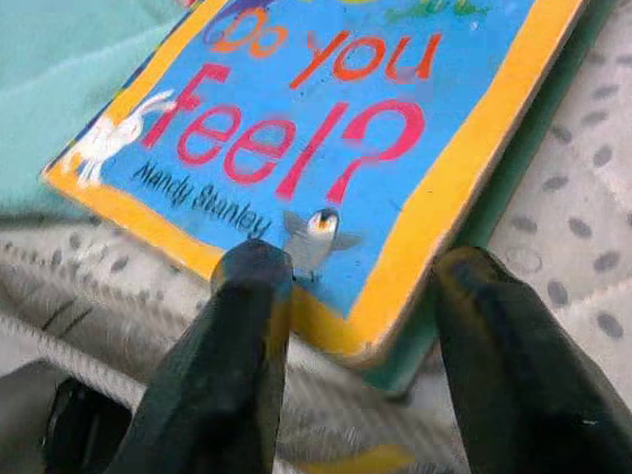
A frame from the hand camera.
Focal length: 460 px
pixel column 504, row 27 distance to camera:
140 mm
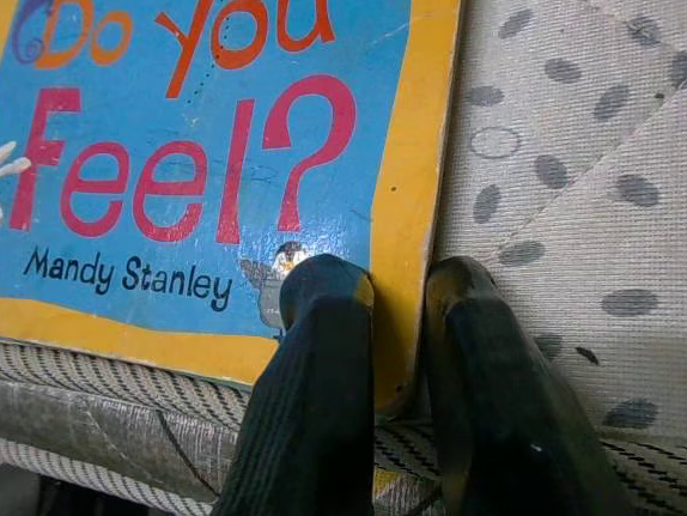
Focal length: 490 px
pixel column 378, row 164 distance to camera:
104 mm
